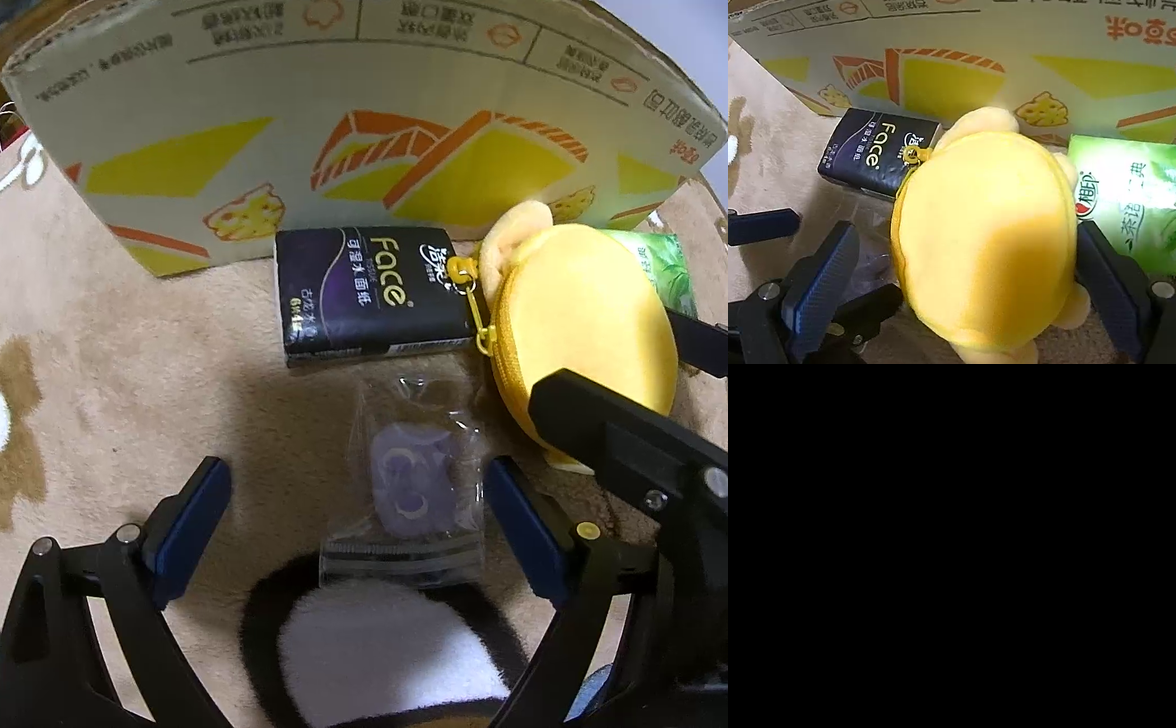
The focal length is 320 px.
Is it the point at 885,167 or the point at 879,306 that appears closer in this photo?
the point at 879,306

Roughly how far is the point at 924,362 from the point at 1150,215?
12.3 cm

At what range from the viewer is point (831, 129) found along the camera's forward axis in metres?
0.219

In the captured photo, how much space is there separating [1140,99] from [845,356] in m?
0.141

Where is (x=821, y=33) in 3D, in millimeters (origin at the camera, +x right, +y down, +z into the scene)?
(-58, -62, 120)

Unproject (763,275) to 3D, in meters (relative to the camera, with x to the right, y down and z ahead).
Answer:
(-0.135, 0.072, 0.196)

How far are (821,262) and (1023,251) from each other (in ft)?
0.206

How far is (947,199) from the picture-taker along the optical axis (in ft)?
0.384

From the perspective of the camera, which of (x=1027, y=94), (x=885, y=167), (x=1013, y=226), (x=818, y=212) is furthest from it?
(x=818, y=212)

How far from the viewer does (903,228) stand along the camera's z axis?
12.8 centimetres

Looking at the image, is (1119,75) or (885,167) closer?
(1119,75)

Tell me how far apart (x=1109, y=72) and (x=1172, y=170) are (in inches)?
1.89

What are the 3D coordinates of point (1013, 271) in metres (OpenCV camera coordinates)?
(0.019, 0.029, 0.099)

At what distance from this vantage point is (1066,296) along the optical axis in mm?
104

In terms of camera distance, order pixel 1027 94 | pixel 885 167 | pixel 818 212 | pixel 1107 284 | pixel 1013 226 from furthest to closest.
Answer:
pixel 818 212
pixel 885 167
pixel 1027 94
pixel 1013 226
pixel 1107 284

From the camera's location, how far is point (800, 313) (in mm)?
72

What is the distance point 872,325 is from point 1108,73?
0.134m

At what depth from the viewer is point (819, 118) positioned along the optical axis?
0.228m

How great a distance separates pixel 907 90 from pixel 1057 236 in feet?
0.319

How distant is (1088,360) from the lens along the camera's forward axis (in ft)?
0.388

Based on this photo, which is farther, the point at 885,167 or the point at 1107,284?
the point at 885,167

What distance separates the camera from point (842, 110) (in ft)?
0.664

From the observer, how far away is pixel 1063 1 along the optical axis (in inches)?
2.83
